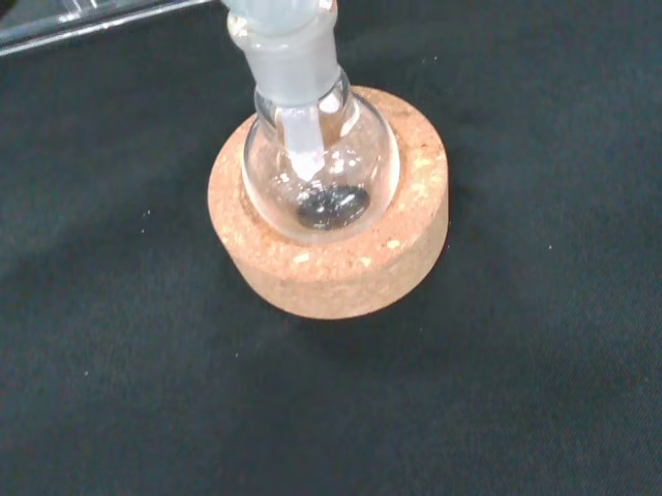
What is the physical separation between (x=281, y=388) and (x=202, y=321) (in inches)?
1.50

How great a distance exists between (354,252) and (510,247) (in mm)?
59

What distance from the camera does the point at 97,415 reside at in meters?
0.204

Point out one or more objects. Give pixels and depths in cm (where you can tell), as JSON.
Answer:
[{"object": "small round-bottom flask", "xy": [320, 164], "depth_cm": 18.1}, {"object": "cork ring", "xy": [331, 264]}]

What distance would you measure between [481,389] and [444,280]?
0.038 meters

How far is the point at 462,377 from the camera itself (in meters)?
0.191

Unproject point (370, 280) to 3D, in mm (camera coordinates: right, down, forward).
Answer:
(11, 9, 188)

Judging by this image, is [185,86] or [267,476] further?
[185,86]

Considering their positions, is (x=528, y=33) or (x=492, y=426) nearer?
(x=492, y=426)

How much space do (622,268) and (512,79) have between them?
0.090 metres

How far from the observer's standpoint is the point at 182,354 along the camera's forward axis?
0.689 ft

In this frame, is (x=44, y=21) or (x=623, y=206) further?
(x=44, y=21)

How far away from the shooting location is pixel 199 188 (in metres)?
0.246

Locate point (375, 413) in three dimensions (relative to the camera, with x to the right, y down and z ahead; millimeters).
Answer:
(13, 49, 190)

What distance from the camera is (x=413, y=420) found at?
0.187 metres

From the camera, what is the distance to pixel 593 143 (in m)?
0.228

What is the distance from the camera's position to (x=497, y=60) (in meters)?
0.256

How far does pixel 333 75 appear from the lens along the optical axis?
6.46 inches
